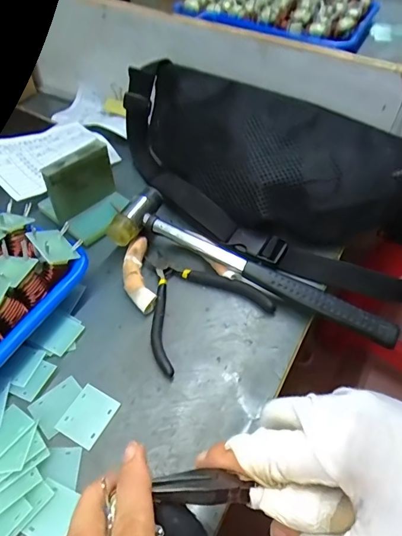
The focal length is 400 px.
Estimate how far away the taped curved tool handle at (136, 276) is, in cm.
34.5
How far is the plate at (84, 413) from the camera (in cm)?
27.1
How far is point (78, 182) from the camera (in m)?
0.368
